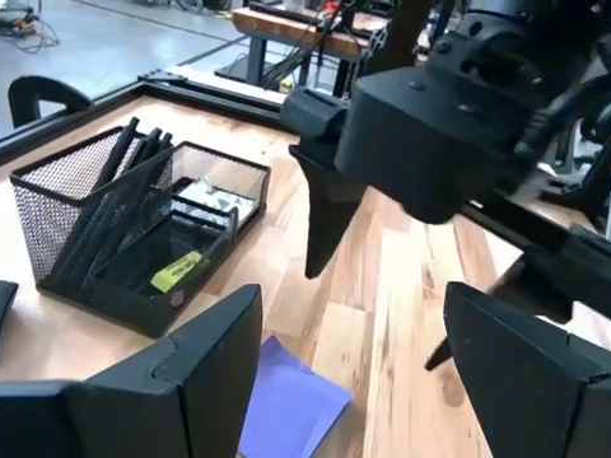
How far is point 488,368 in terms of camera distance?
82 millimetres

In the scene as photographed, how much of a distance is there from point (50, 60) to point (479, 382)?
12.213 ft

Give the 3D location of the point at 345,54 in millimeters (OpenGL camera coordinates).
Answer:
(155, 670, -1574)

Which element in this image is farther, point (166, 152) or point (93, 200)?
point (166, 152)

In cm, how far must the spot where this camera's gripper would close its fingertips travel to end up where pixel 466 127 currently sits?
7.4

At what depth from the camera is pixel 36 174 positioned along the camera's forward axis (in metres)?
0.28

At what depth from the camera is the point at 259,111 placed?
2.205ft

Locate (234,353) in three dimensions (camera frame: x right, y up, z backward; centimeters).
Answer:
(-1.4, -2.4, -8.2)

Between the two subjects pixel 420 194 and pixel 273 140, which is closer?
pixel 420 194

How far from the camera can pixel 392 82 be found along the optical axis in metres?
0.15

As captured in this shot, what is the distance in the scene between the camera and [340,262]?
16.44 inches

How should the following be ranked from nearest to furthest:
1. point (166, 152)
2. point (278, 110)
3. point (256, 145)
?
point (166, 152) < point (256, 145) < point (278, 110)

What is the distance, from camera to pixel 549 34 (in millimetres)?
163

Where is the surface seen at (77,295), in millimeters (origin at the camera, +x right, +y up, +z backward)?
(-170, -50, -312)

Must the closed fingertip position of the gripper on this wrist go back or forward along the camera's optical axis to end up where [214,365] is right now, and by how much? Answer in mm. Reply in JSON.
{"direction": "back", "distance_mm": 38}

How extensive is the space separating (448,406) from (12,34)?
4201 mm

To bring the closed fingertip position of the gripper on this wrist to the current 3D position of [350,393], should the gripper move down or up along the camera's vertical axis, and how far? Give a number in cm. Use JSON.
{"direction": "down", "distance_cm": 9.9}

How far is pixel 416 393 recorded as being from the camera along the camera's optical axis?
0.31 m

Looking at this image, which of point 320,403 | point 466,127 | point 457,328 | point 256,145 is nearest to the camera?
point 457,328

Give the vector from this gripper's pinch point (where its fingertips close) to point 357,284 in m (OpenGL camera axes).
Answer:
(0.035, -0.033, -0.286)

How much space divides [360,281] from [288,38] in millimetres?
1439

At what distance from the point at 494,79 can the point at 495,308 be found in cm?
12.0

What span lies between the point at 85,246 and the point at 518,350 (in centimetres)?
29.0

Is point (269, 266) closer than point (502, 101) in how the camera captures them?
No

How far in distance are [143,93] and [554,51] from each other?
64.2cm

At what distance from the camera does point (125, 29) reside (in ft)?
13.20

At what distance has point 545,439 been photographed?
6.5 centimetres
